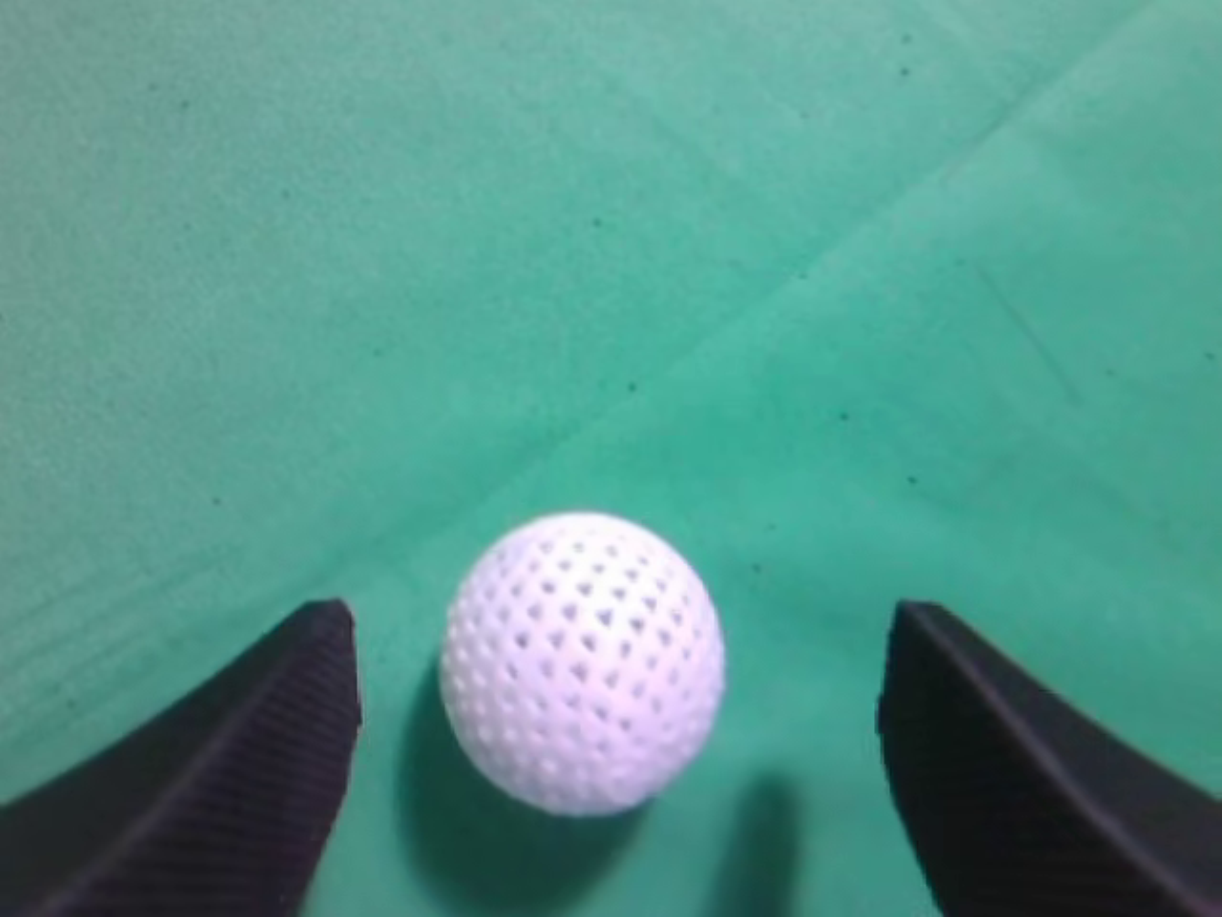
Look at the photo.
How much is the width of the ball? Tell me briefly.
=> Close to 39 mm.
